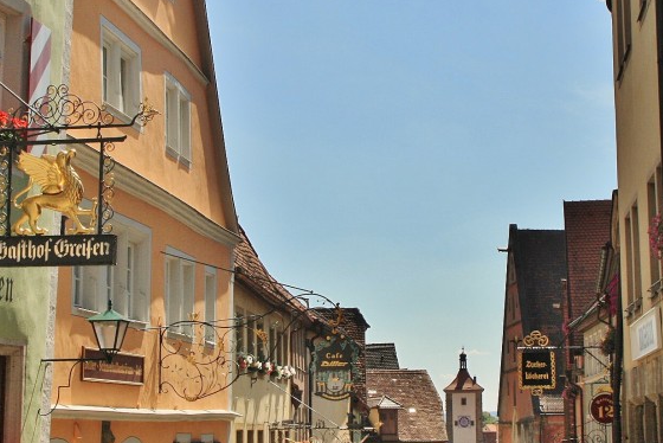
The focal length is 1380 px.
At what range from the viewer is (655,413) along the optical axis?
16.5m

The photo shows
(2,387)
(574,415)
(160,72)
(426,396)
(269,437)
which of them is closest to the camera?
(2,387)

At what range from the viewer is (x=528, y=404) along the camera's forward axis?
1939 inches

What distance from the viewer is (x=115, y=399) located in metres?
15.7

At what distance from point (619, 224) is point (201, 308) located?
634 centimetres

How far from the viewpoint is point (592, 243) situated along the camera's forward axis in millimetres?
43184

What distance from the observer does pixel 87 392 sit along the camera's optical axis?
14.6m

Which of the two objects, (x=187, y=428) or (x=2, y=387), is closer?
(x=2, y=387)

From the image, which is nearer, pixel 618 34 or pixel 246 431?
pixel 618 34

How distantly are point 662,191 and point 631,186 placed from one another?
173 inches

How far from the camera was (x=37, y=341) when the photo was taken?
43.0ft

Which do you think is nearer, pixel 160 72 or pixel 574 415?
pixel 160 72

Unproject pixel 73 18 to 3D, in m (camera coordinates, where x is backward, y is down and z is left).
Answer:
(-15.00, -2.21, 2.80)

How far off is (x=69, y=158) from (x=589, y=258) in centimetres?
3366

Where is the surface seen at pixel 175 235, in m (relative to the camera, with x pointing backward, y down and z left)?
(-18.95, 0.19, 2.14)

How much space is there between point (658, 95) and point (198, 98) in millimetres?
8254

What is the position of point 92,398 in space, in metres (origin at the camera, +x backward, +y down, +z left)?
(-14.85, 1.90, 2.56)

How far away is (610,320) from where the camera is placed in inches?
991

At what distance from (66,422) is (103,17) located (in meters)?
4.75

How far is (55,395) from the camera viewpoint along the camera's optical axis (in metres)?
13.6

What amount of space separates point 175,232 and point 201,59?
3138 mm

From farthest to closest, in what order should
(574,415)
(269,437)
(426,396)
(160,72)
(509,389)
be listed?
(426,396)
(509,389)
(574,415)
(269,437)
(160,72)

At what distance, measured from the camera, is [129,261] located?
670 inches
